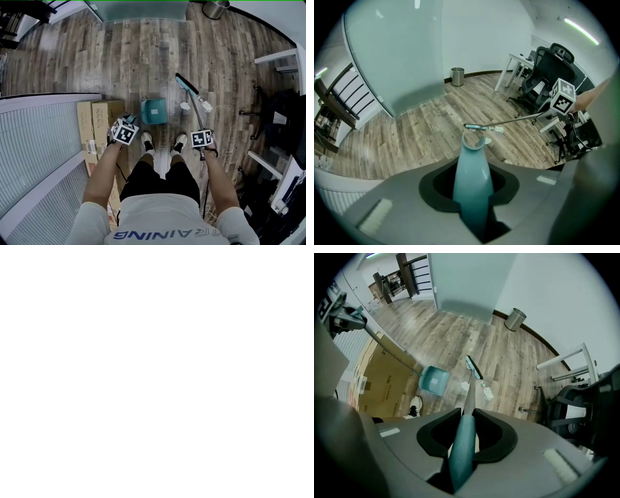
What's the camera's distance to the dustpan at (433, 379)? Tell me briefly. That's 64.3 cm.
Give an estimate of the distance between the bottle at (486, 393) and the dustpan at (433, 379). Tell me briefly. Straight line: 51.9 cm.
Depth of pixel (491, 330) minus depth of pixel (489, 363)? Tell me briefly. 13.5 cm farther.
